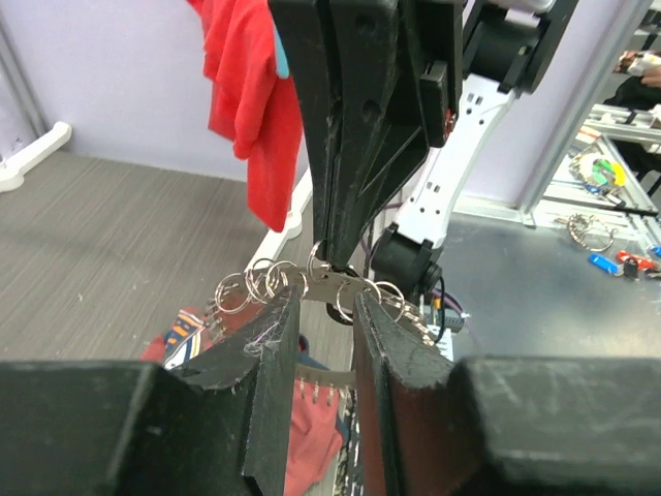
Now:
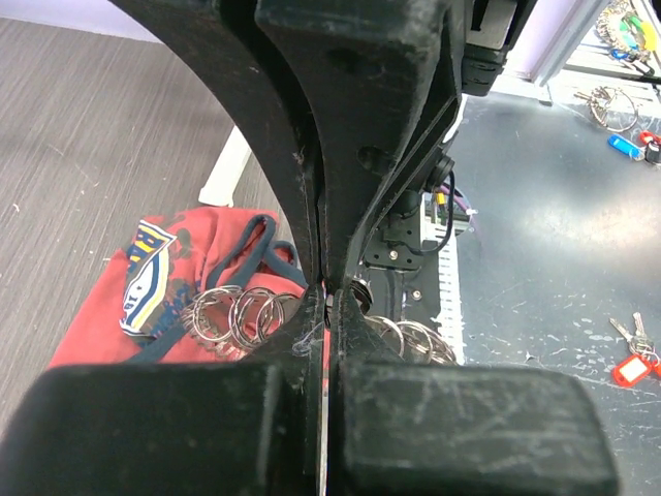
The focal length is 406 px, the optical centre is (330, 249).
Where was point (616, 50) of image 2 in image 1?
[589, 185]
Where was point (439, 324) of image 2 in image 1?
hidden
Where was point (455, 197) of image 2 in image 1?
[449, 301]
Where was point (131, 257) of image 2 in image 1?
[169, 340]
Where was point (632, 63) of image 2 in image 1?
[605, 196]
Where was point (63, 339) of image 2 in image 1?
hidden
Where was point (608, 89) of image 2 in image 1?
[584, 216]
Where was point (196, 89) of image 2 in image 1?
[235, 210]
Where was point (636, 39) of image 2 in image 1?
[607, 178]
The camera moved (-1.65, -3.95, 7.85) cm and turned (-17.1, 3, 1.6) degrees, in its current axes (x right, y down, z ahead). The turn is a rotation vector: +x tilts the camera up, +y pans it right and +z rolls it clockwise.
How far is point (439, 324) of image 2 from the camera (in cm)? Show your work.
Match in image 1: hidden, so can't triangulate
Depth by eye ≈ 45.3 cm
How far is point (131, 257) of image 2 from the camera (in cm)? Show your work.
Match in image 1: (169, 340)
Lens distortion: small
With the camera's turn undone = (169, 340) rotated by (17.1, -3, -1.6) degrees = (149, 223)
Parallax in y = 223 − 257 = -34 px
Pixels from centre = 223 − 249 = -26 px
Depth = (focal length × move down − pixels from centre × move ahead) / parallax = (406 × (-3.95) − (-26) × 7.85) / (-34) = (-1603.7 − (-204.1)) / (-34) = -1399.6 / (-34) = 41.2 cm
